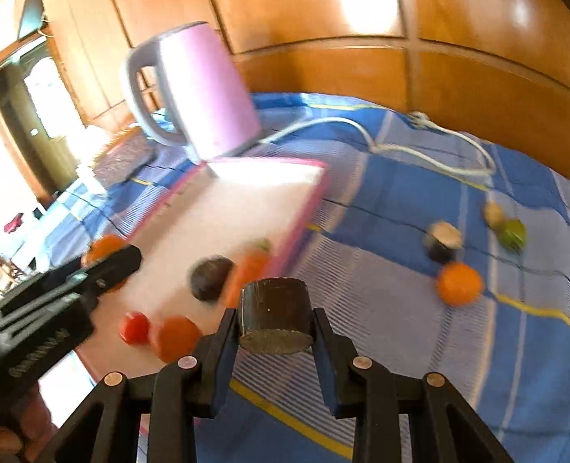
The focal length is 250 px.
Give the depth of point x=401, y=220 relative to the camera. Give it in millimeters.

233 millimeters.

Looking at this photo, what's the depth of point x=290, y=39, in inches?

15.1 inches.

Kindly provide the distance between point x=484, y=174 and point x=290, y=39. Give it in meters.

0.406 meters.

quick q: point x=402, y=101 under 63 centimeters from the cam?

Yep.

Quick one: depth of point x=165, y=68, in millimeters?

279 millimeters.

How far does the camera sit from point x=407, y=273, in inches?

7.5 inches.

